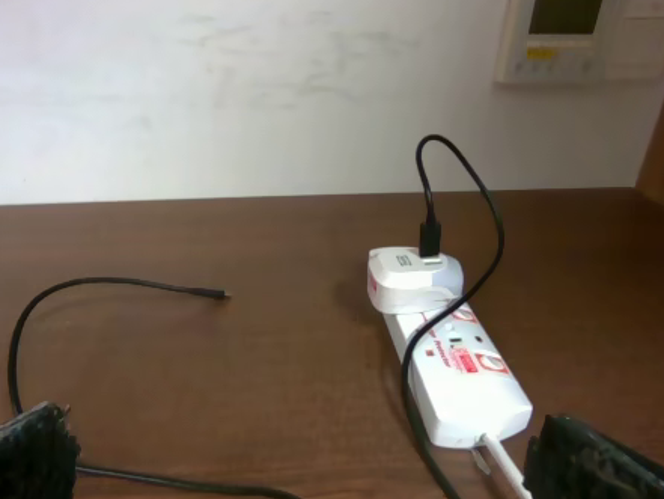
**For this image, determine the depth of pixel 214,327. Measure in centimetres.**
~39.0 cm

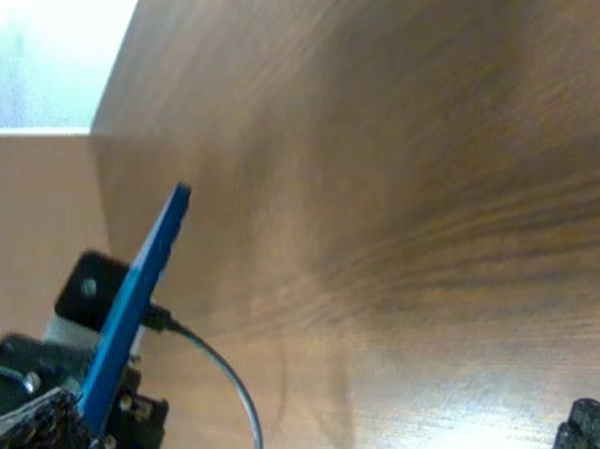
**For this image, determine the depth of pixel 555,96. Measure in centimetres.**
~19.2 cm

